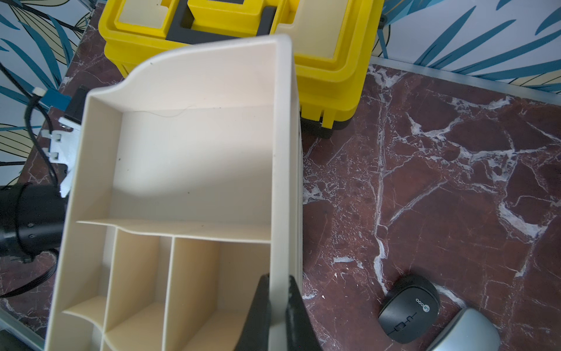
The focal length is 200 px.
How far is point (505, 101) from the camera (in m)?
0.338
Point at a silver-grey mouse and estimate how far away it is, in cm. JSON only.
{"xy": [470, 333], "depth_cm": 28.5}
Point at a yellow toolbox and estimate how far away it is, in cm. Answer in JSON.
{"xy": [332, 53], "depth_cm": 20.7}
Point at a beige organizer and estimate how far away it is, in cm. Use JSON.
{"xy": [168, 171], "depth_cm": 16.1}
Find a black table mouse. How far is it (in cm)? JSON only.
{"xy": [408, 315], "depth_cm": 29.3}
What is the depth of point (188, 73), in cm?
12.7
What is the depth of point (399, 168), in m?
0.348
